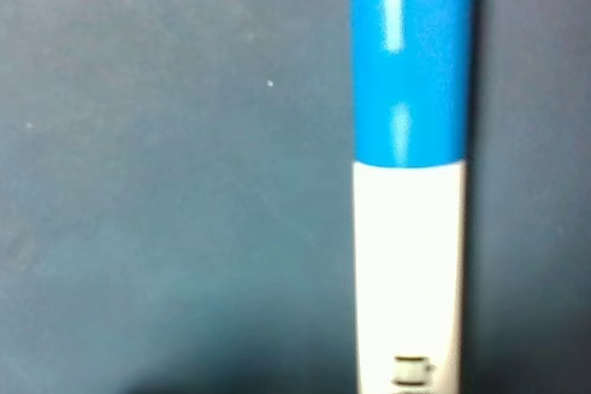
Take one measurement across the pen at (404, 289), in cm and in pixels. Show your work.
True size ≈ 1.6 cm
Opposite edges: (355, 289), (461, 289)
Size in pixels = 461 − 355 = 106 px
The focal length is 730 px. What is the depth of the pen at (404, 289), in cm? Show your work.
Depth = focal length × true size ÷ size in pixels = 730 × 1.6 ÷ 106 = 11.0 cm
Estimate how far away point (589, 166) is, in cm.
11.5
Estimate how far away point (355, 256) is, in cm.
12.1
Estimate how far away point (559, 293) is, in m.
0.123
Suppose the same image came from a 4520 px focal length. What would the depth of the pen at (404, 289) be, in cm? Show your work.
Depth = focal length × true size ÷ size in pixels = 4520 × 1.6 ÷ 106 = 68.2 cm
